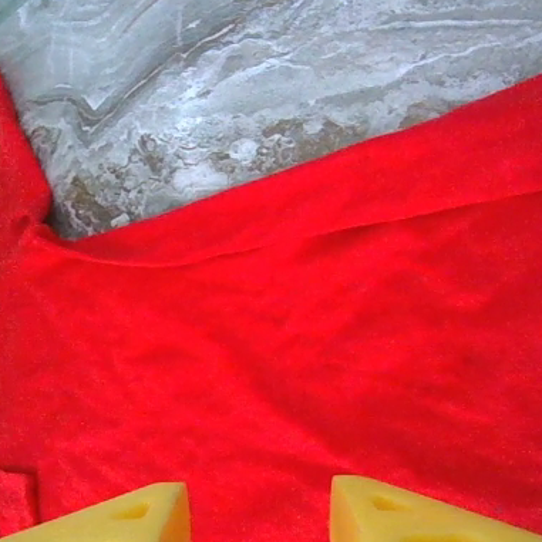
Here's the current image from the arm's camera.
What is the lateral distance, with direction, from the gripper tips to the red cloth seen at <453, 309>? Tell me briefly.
Something like 6.8 cm to the right.

